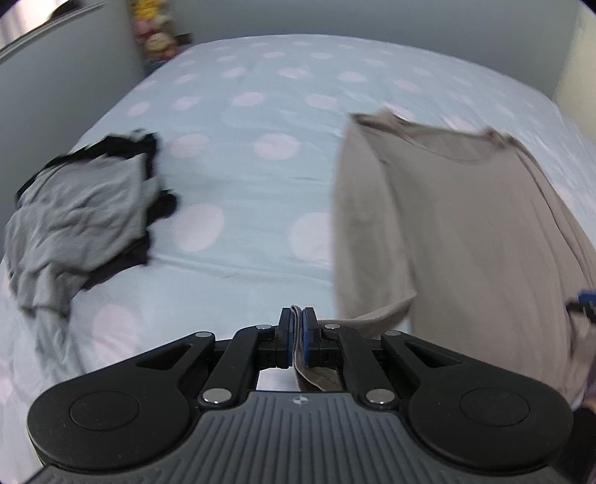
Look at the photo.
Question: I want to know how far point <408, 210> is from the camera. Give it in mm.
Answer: 335 millimeters

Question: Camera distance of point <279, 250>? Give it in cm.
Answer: 31.0 centimeters

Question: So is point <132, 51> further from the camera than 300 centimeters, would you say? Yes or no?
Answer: no

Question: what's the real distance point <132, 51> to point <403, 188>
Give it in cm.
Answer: 194.5 centimeters

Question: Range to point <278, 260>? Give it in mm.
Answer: 303 millimeters

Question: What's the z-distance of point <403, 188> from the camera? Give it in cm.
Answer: 35.7 centimeters

